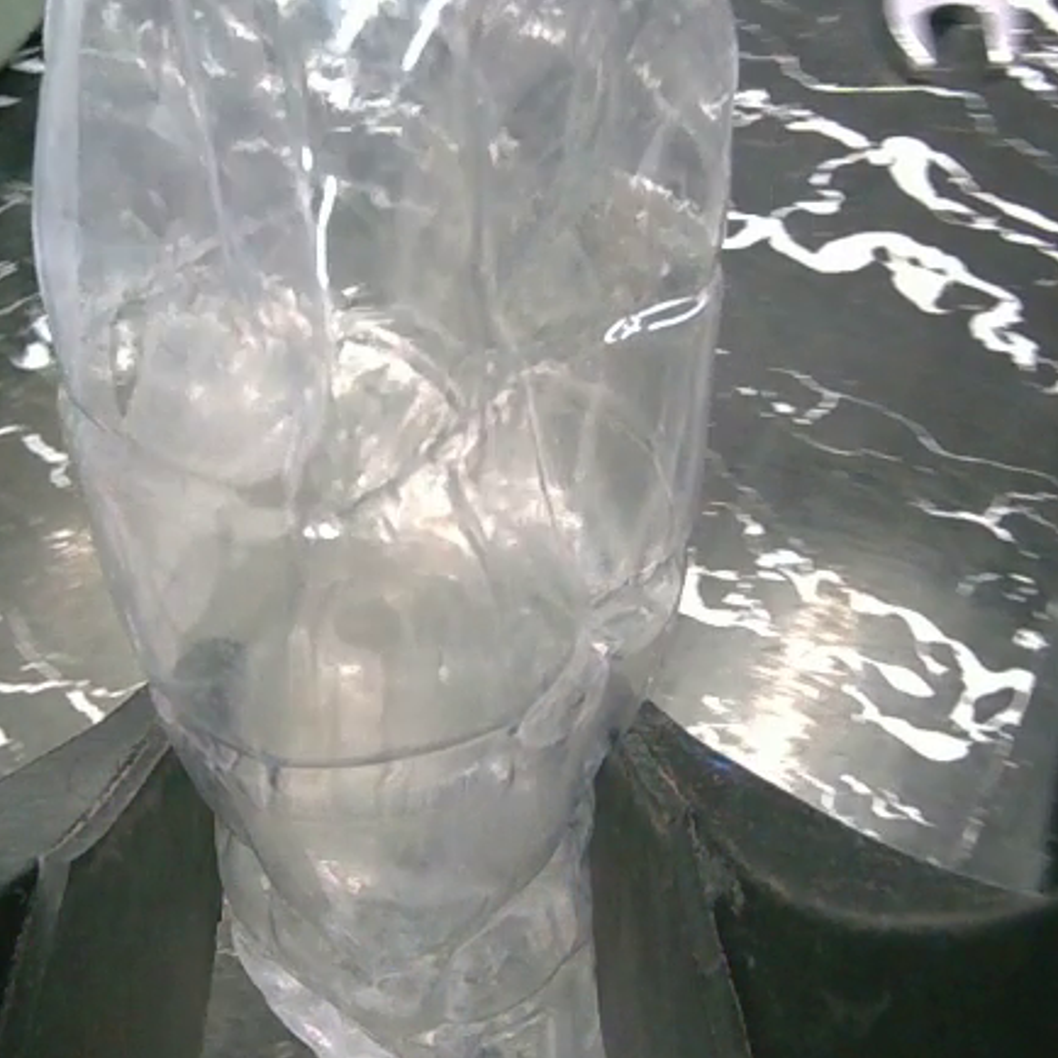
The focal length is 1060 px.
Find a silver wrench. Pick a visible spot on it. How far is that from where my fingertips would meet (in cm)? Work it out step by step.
Where the fingertips would meet: pixel (402, 672), depth ≈ 14.9 cm
Silver wrench: pixel (908, 1), depth ≈ 39.1 cm
Forward = object depth - fingertip depth = 39.1 - 14.9 = 24.2 cm
Right of the fingertips ≈ 18.6 cm
Down from the fingertips ≈ -22.2 cm
Total distance = sqrt(forward^2 + right^2 + down^2) = sqrt(24.2^2 + 18.6^2 + (-22.2)^2) = 37.7 cm
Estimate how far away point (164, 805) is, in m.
0.10
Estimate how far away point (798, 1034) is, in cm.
5.7
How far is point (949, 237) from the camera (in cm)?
37.0
